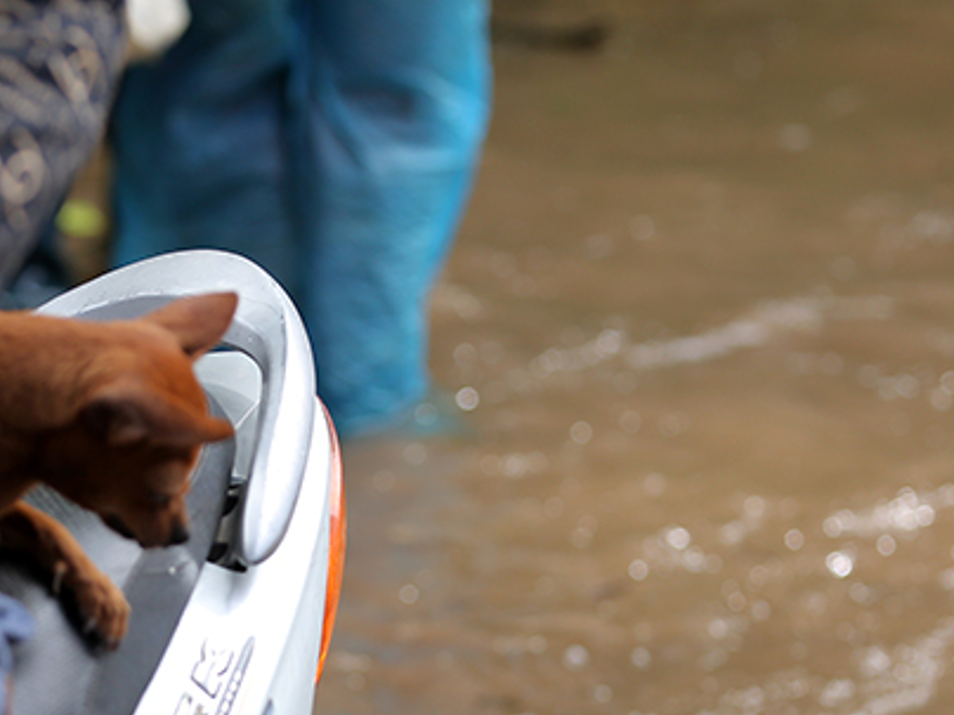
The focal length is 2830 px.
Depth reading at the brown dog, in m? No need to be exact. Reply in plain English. The distance from the camera to the brown dog is 1.4 meters.
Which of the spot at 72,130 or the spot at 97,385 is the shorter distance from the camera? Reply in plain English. Of the spot at 72,130 and the spot at 97,385, the shallower in depth is the spot at 72,130.
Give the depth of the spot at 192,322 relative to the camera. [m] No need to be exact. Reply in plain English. The spot at 192,322 appears at a camera distance of 1.5 meters.
